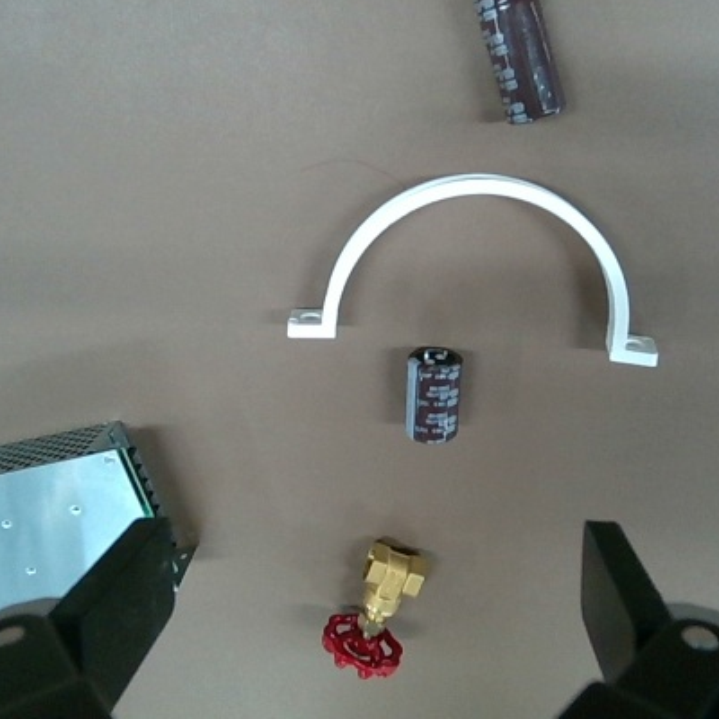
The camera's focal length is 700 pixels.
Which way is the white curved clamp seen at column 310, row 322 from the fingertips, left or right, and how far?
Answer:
4.8 centimeters left, approximately.
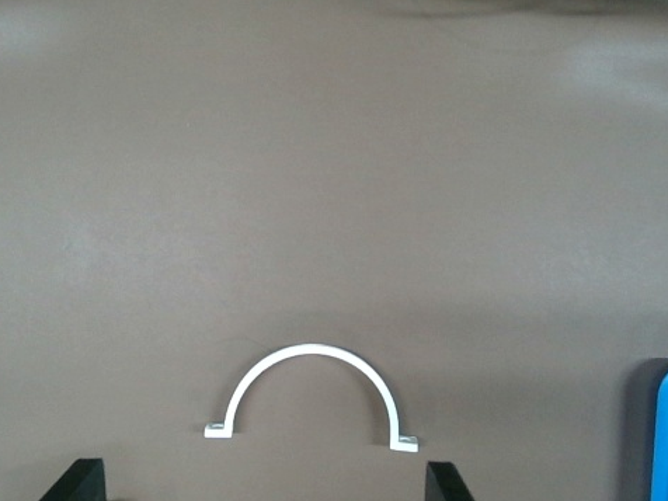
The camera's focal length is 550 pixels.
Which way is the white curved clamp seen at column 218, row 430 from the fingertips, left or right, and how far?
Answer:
6.5 centimeters left, approximately.
